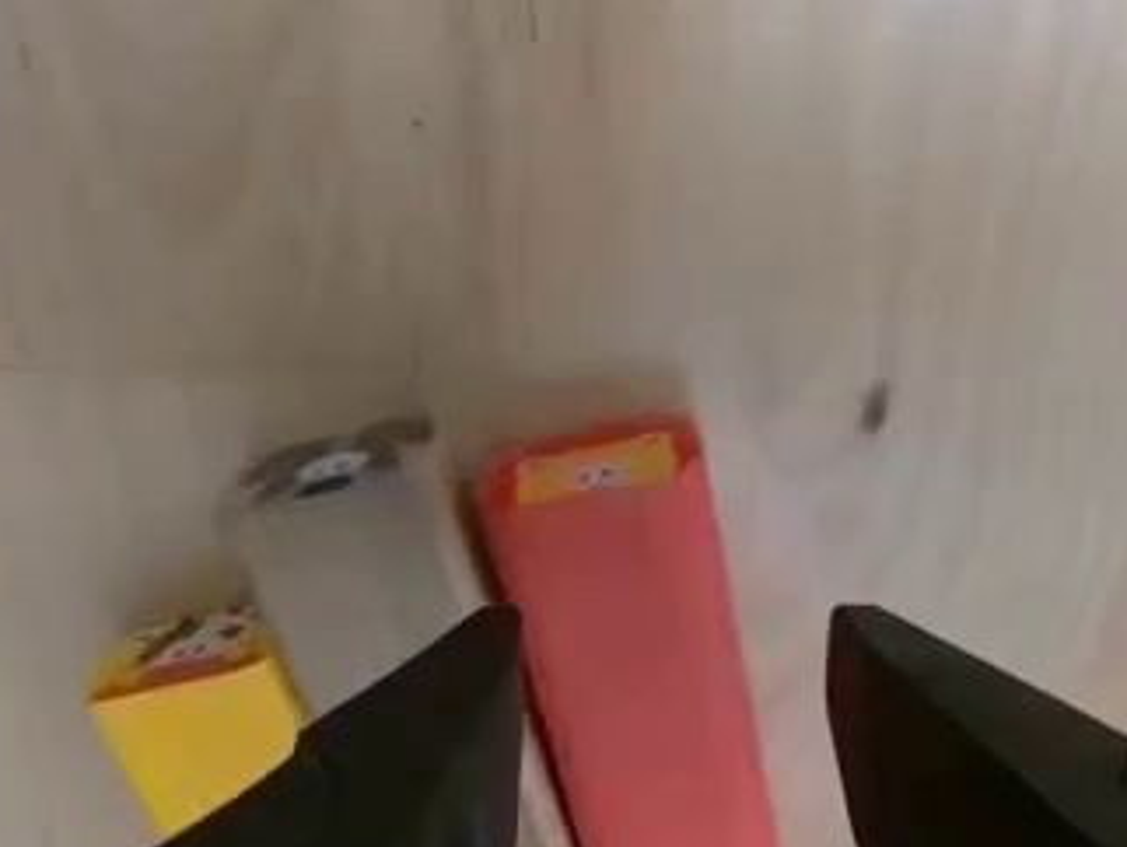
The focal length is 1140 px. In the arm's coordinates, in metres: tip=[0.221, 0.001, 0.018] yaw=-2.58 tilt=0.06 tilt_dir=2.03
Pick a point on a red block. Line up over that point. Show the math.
Red block: pixel (600, 495)
Spot straight below the gripper: (681, 586)
Offset right in the picture ≈ -0.009 m
Offset up in the picture ≈ 0.010 m
Picture right, in the arm's axes = (cos(yaw), sin(yaw)) = (cos(-2.58), sin(-2.58)) = (-0.846, -0.533)
Picture up, in the arm's axes = (-sin(yaw), cos(yaw)) = (0.533, -0.846)
Move = offset right * picture right + offset up * picture up = -0.009 * (-0.846, -0.533) + 0.010 * (0.533, -0.846) = (0.013, -0.004) m
New position = tip + move = (0.221, 0.001) + (0.013, -0.004) = (0.234, -0.003) m
Length of the move = sqrt(0.013^2 + (-0.004)^2) = 0.014 m
Lined up before the move (within 0.02 m)? 0.014 < 0.02, so yes
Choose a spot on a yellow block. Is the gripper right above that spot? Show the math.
Yellow block: pixel (197, 708)
Spot straight below the gripper: (681, 586)
Offset right in the picture ≈ -0.054 m
Offset up in the picture ≈ -0.016 m
Picture right, in the arm's axes = (cos(yaw), sin(yaw)) = (cos(-2.58), sin(-2.58)) = (-0.846, -0.533)
Picture up, in the arm's axes = (-sin(yaw), cos(yaw)) = (0.533, -0.846)
Move = offset right * picture right + offset up * picture up = -0.054 * (-0.846, -0.533) + (-0.016) * (0.533, -0.846) = (0.037, 0.042) m
New position = tip + move = (0.221, 0.001) + (0.037, 0.042) = (0.258, 0.043) m
Length of the move = sqrt(0.037^2 + 0.042^2) = 0.056 m
Lined up (within 0.02 m)? 0.056 >= 0.02, so no
